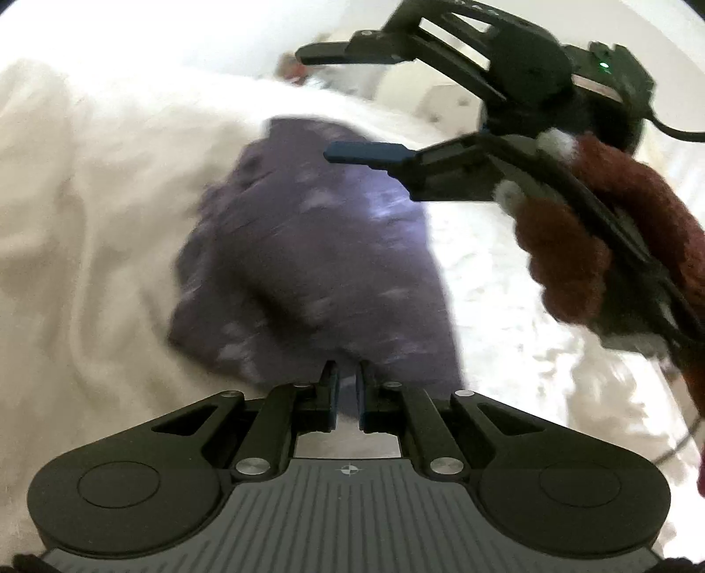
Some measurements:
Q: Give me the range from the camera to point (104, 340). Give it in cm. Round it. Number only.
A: 16
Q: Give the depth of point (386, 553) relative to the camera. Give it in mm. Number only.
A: 40
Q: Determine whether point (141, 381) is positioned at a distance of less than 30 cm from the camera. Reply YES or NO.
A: YES
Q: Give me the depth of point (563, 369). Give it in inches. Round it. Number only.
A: 17
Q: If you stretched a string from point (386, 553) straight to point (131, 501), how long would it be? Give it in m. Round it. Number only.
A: 0.05
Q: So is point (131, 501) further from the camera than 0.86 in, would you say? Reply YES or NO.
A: YES
